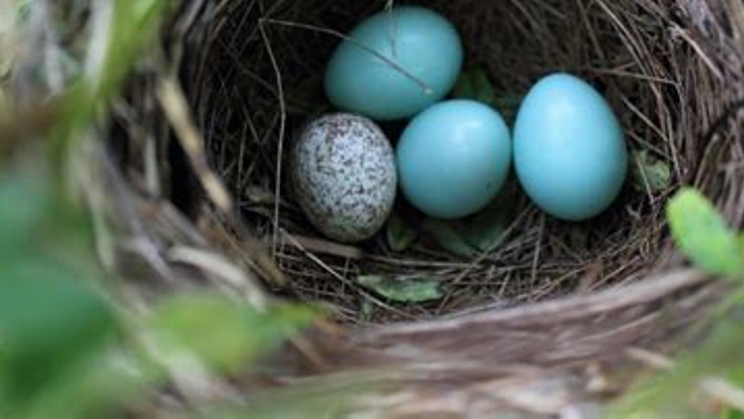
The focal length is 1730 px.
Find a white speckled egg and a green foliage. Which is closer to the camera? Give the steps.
White speckled egg: pixel (345, 177), depth: about 31.9 cm
Green foliage: pixel (705, 235), depth: about 24.1 cm
Compare the depths: 24.1 < 31.9
Answer: green foliage
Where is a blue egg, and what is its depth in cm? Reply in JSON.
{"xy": [568, 148], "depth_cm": 31.1}
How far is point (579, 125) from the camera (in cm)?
31.2
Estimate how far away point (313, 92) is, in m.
0.343
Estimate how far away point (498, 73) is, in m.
0.349
